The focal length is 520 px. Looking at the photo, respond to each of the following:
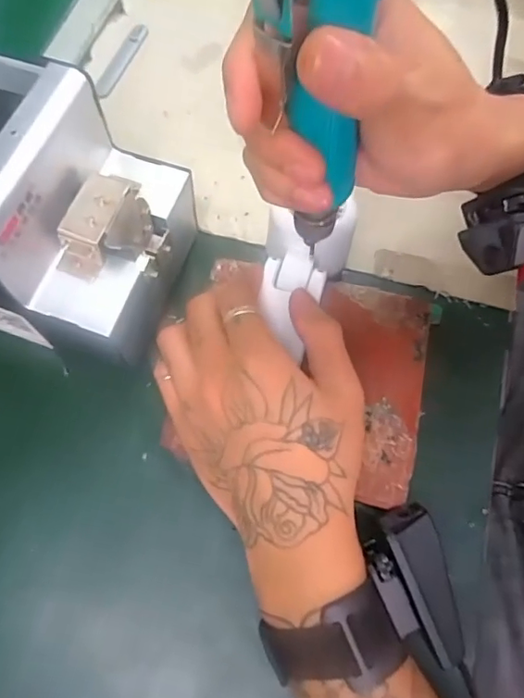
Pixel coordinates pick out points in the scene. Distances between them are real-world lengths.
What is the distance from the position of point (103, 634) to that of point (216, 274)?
226 mm

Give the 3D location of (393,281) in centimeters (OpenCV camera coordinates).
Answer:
(9.3, -5.3, 38.7)

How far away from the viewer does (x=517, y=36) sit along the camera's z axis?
0.46 m

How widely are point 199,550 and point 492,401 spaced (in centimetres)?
21.8

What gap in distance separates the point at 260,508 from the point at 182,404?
6.6 centimetres

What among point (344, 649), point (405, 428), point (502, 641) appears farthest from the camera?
point (502, 641)

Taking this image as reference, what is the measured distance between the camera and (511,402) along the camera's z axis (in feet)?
1.68

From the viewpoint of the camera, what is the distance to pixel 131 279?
0.30 metres

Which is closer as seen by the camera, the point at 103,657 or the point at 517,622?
the point at 103,657

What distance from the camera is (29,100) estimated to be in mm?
255

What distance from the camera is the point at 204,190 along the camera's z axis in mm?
411

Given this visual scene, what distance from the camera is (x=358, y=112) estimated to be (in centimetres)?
17.3

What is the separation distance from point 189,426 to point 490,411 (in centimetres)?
21.4

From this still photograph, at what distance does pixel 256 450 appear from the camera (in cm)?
26.0

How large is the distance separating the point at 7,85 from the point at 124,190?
0.312 feet

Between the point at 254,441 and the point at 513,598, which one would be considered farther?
the point at 513,598

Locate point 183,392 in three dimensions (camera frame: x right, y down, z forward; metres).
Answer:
(-0.044, 0.020, 0.282)

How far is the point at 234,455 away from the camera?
26.6 cm

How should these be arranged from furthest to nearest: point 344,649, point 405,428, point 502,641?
point 502,641, point 405,428, point 344,649

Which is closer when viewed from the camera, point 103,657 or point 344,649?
point 344,649

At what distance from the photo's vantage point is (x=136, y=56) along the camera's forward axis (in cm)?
45.0

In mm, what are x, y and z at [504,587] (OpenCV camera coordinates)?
(192, 187, 465)

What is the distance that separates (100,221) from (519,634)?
0.44 meters
